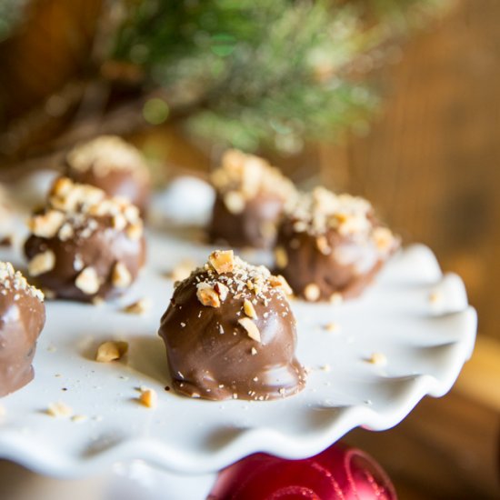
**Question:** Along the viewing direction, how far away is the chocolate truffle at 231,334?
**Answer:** It's about 0.255 m away.

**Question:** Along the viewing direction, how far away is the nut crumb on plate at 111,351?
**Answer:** It's about 0.267 m away.

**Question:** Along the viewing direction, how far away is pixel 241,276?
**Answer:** It's about 0.265 m away.

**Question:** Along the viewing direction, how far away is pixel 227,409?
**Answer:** It's about 0.249 m away.

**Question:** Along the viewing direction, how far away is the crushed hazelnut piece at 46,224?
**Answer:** It's about 0.302 m away.

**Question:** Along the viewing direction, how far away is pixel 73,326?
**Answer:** It's about 0.286 m away.

